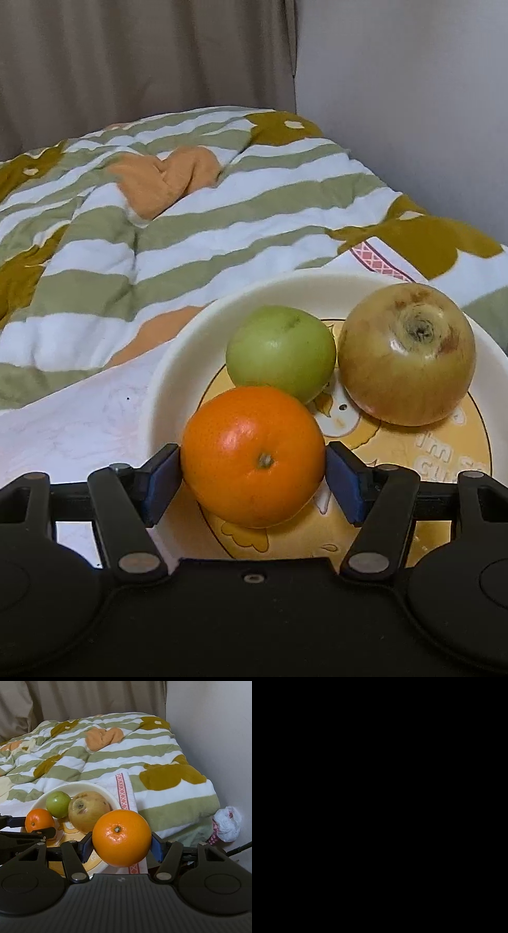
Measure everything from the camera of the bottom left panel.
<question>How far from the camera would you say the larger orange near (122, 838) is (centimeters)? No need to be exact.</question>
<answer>~11 cm</answer>
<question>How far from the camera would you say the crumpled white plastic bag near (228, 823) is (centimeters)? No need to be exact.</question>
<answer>~51 cm</answer>
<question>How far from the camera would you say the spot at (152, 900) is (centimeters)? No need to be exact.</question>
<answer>~4 cm</answer>
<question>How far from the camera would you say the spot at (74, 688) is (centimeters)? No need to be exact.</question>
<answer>~83 cm</answer>
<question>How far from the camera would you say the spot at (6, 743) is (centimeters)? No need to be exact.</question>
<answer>~86 cm</answer>
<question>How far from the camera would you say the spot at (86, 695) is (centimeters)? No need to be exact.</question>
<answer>~92 cm</answer>
